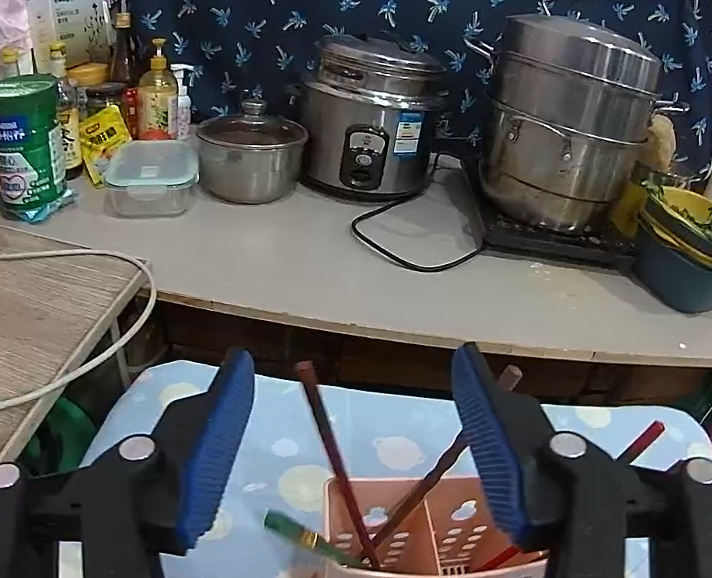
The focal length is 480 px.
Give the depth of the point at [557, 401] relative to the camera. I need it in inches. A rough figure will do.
30
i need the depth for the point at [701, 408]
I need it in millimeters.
789
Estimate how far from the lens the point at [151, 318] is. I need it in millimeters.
700
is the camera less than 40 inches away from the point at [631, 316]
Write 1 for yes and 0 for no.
1
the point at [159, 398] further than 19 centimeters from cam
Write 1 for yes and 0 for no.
1
